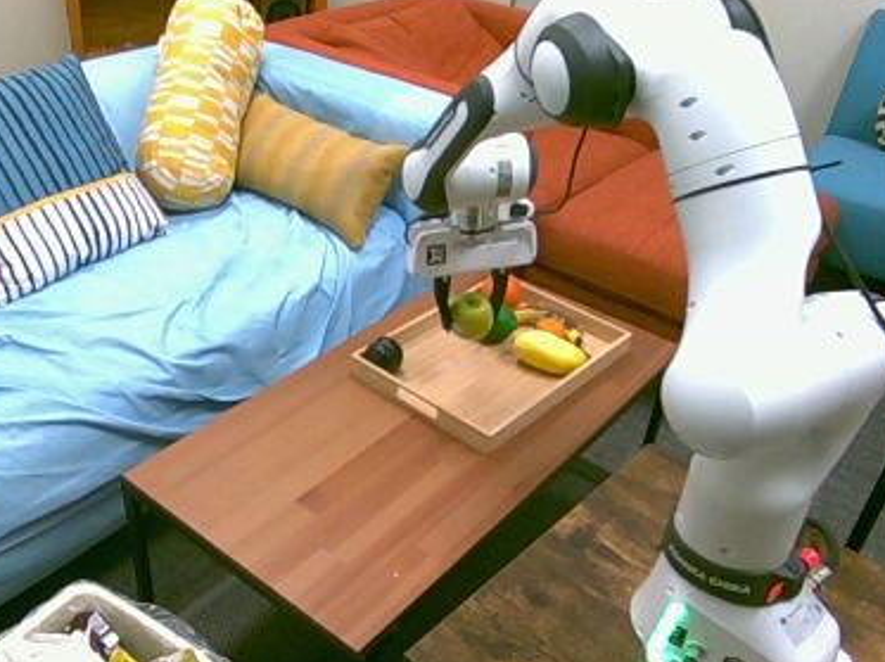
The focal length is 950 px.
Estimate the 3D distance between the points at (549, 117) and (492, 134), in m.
0.071
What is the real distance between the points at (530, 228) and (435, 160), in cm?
27.9
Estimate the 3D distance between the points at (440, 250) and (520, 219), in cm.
12.7
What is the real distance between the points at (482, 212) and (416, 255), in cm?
11.3
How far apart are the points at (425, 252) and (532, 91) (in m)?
0.386
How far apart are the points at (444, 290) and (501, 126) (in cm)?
38.0
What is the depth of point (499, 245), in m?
1.417
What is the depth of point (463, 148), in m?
1.138
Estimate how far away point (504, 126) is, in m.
1.091
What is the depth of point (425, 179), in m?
1.224
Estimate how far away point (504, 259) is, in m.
1.429
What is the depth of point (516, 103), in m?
1.062
